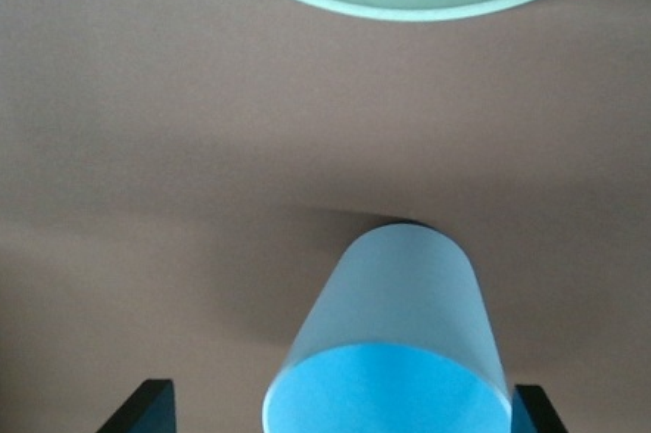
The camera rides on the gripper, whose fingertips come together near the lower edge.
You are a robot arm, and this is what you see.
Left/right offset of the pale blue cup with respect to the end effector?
1.3 centimetres to the right

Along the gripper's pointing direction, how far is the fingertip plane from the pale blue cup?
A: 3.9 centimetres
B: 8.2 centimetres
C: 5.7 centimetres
C

